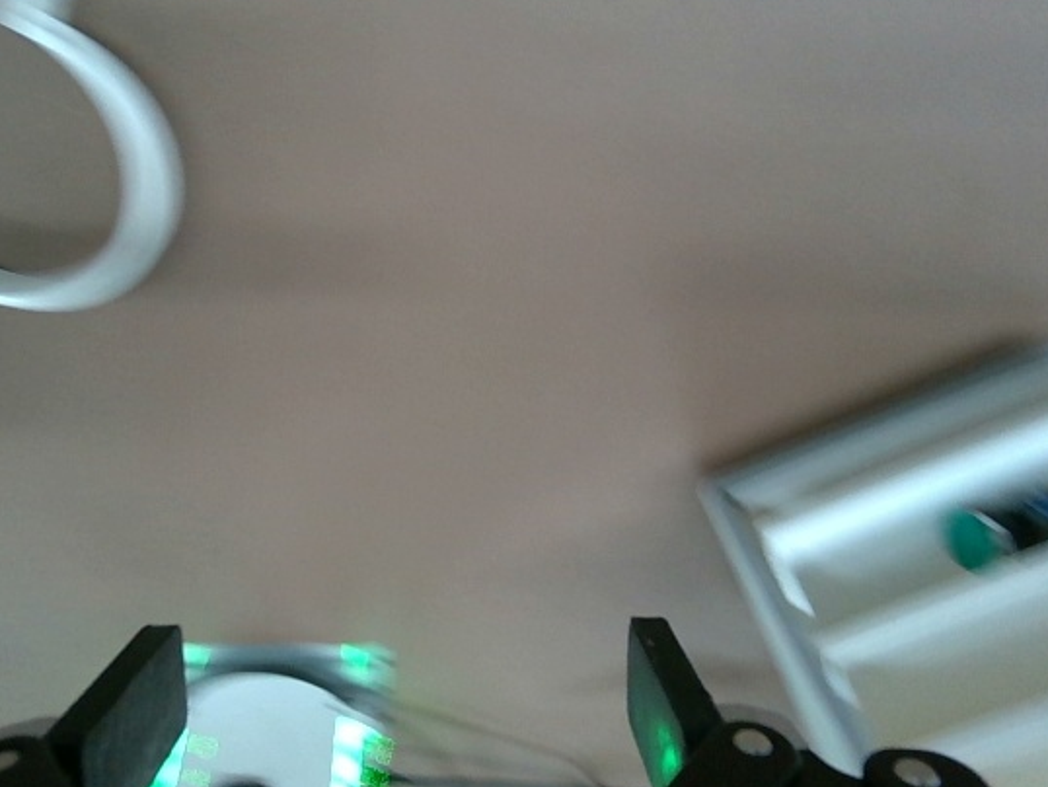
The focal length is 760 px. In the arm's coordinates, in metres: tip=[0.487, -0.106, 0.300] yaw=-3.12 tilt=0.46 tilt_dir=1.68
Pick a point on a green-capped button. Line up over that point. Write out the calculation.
Green-capped button: at (978, 540)
Where the gripper would land: (410, 181)
Offset right in the picture ≈ 0.332 m
Offset up in the picture ≈ -0.199 m
Picture right, in the arm's axes = (cos(yaw), sin(yaw)) = (cos(-3.12), sin(-3.12)) = (-1.000, -0.022)
Picture up, in the arm's axes = (-sin(yaw), cos(yaw)) = (0.022, -1.000)
Move = offset right × picture right + offset up × picture up = 0.332 × (-1.000, -0.022) + (-0.199) × (0.022, -1.000) = (-0.336, 0.192) m
Target = tip + move = (0.487, -0.106) + (-0.336, 0.192) = (0.151, 0.086) m
Distance to move = √((-0.336)² + 0.192²) = 0.387 m
Lined up before the move (within 0.02 m)? 0.387 ≥ 0.02, so no
